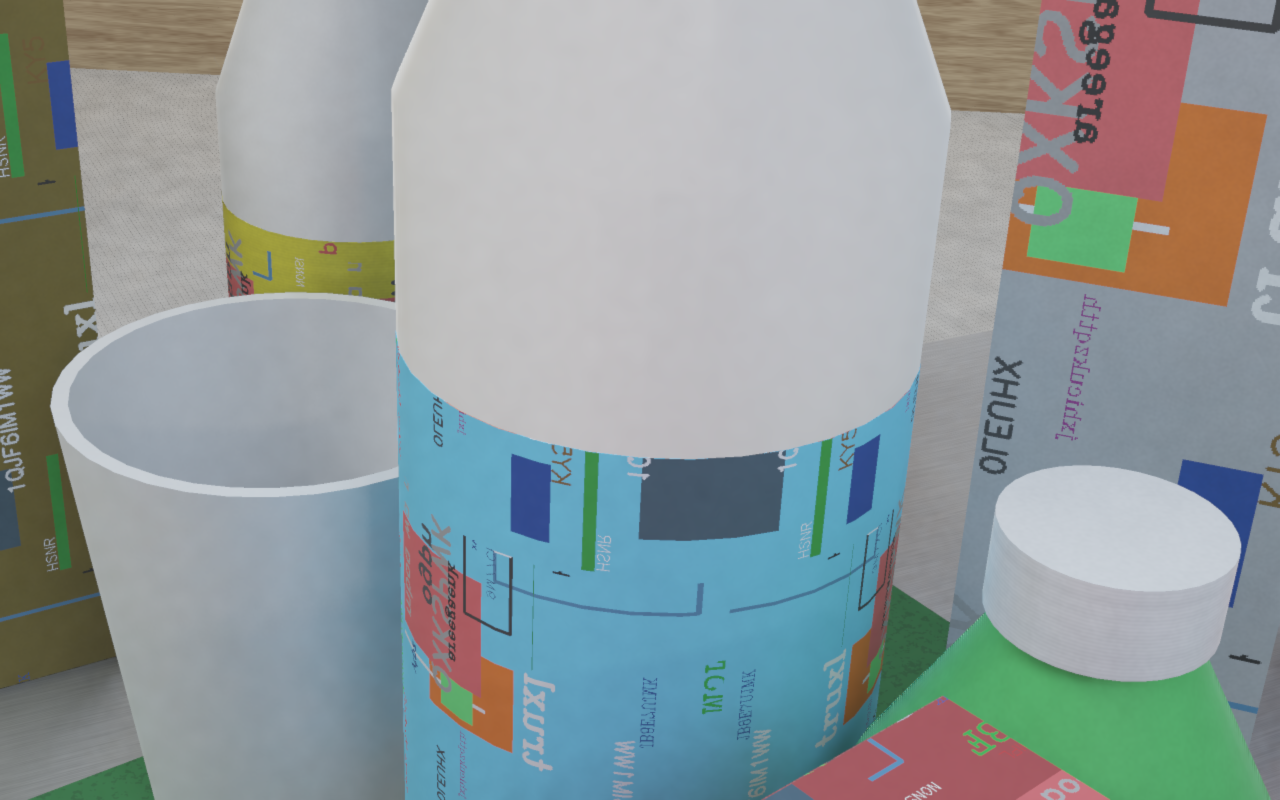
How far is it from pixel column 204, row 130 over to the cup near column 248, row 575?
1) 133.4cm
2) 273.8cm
2) 273.8cm
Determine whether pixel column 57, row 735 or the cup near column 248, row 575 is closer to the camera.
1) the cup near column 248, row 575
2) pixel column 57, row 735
1) the cup near column 248, row 575
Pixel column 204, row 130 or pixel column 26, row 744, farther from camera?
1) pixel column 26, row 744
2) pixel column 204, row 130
2) pixel column 204, row 130
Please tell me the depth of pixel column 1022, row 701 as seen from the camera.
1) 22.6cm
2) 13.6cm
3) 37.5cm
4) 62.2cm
1) 22.6cm
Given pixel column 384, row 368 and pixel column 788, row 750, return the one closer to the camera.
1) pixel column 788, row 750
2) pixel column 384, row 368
1) pixel column 788, row 750
